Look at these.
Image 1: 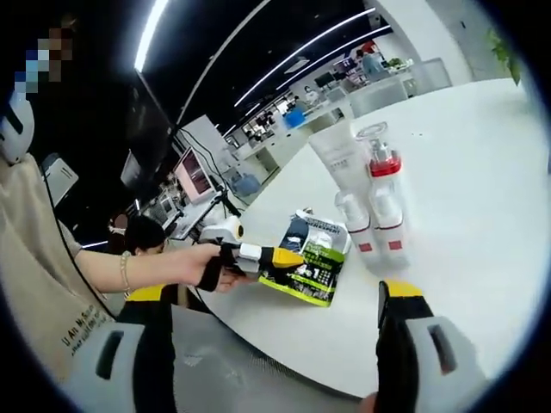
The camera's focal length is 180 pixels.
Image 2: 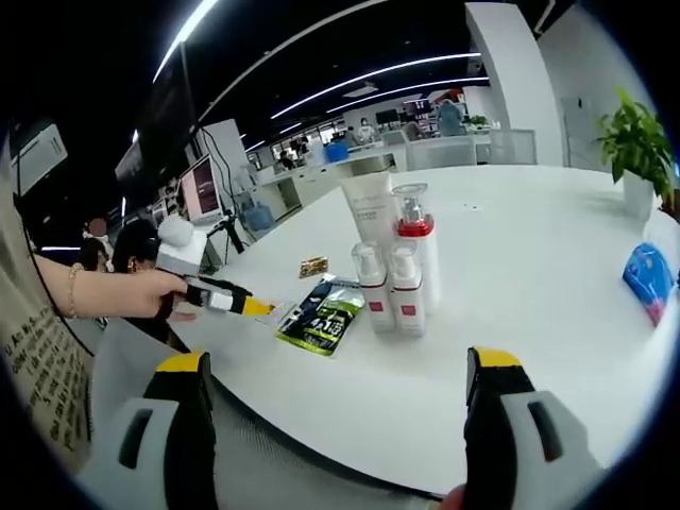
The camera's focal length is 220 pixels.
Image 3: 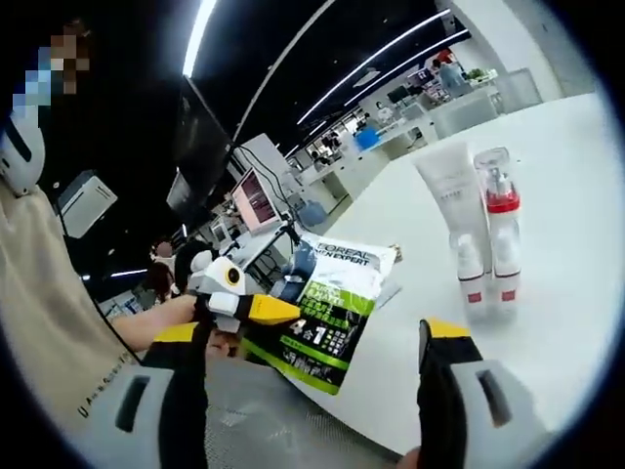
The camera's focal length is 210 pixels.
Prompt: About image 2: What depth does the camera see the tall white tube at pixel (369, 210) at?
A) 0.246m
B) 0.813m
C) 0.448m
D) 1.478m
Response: A

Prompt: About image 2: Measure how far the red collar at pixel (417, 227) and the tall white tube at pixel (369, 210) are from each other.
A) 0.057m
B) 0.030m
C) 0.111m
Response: A

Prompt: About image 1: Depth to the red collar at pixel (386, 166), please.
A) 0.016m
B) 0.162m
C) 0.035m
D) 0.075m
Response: B

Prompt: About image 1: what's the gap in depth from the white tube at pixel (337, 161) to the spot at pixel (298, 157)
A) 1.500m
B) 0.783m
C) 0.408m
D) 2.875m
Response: B

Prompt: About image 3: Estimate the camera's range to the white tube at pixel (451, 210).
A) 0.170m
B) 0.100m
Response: A

